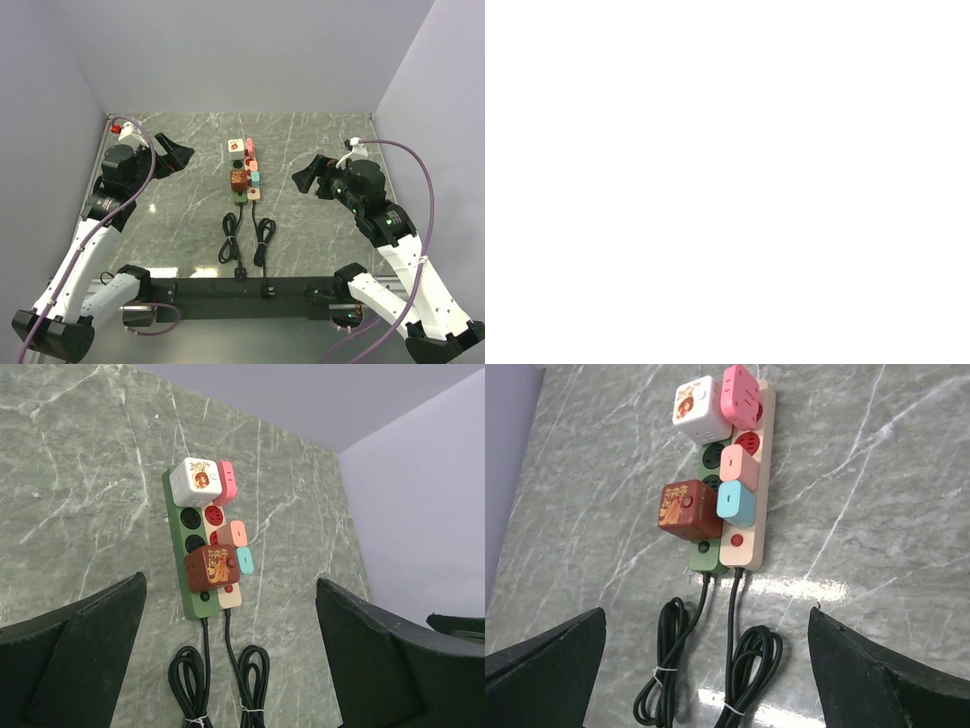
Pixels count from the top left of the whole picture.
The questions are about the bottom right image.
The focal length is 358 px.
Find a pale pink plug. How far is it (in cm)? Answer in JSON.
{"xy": [740, 465], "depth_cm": 39.7}
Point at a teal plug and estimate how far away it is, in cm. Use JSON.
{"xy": [736, 502], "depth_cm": 39.1}
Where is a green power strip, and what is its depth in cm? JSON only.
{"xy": [706, 553], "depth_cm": 45.2}
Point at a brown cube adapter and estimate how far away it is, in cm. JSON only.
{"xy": [689, 510], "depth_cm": 40.0}
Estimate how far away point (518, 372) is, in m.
0.812
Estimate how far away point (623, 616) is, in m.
0.544
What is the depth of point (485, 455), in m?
0.764
